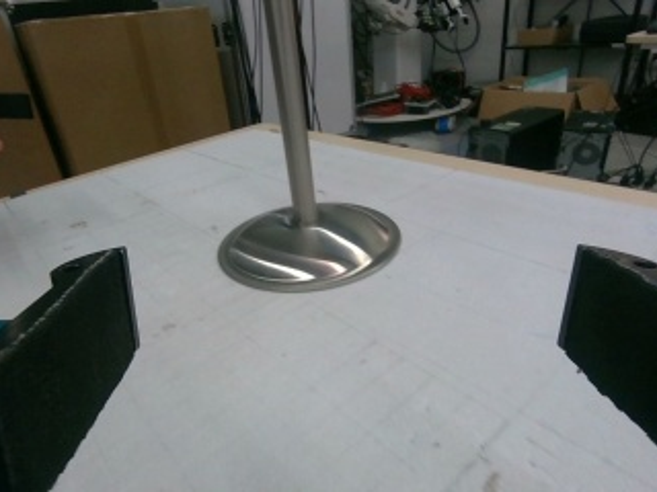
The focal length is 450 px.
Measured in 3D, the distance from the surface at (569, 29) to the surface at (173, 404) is 328 cm.
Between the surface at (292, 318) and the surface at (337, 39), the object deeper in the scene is the surface at (337, 39).
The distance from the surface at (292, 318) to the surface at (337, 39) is 266 cm.
